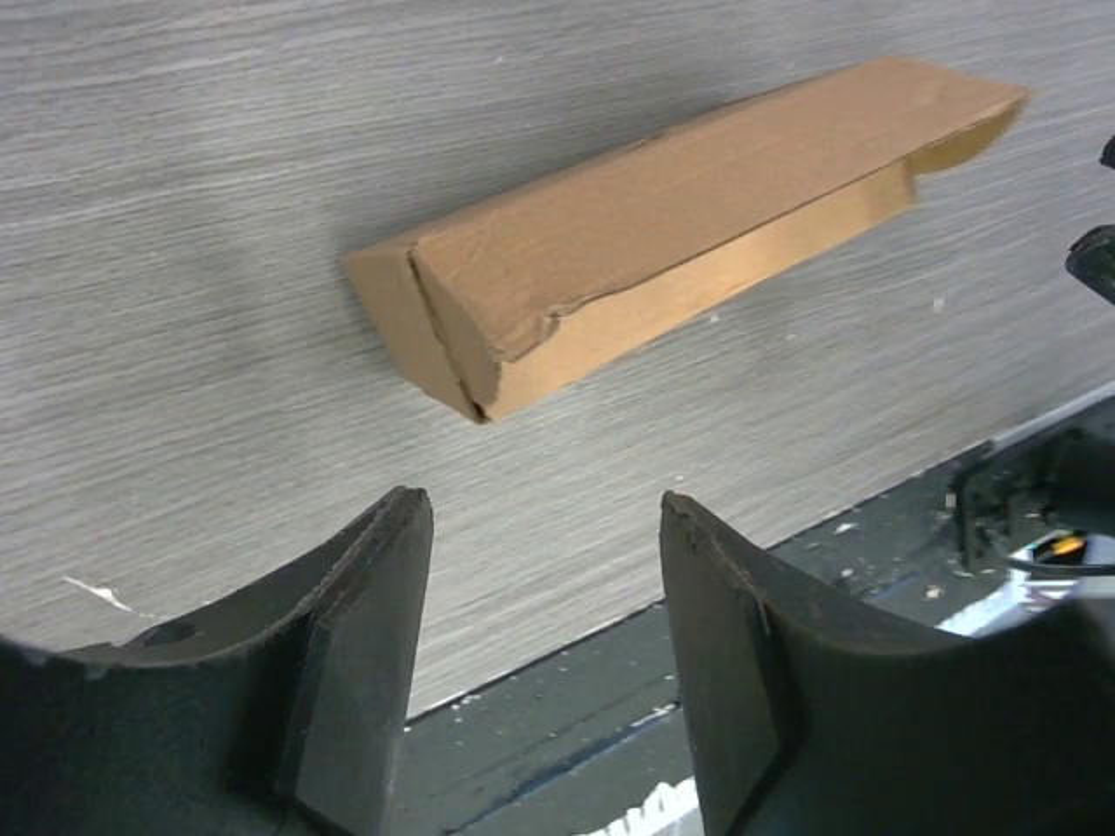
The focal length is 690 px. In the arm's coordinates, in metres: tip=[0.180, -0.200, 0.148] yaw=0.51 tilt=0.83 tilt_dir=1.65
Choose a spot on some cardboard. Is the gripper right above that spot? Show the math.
Cardboard: at (509, 296)
Spot straight below the gripper: (401, 424)
Error right in the picture ~ -0.001 m
Error up in the picture ~ 0.045 m
Picture right, in the arm's axes = (cos(yaw), sin(yaw)) = (cos(0.51), sin(0.51)) = (0.873, 0.488)
Picture up, in the arm's axes = (-sin(yaw), cos(yaw)) = (-0.488, 0.873)
Move = error right * picture right + error up * picture up = -0.001 * (0.873, 0.488) + 0.045 * (-0.488, 0.873) = (-0.023, 0.039) m
Target = tip + move = (0.180, -0.200) + (-0.023, 0.039) = (0.157, -0.161) m
Length of the move = sqrt((-0.023)**2 + 0.039**2) = 0.045 m
Lined up (within 0.02 m)? 0.045 >= 0.02, so no
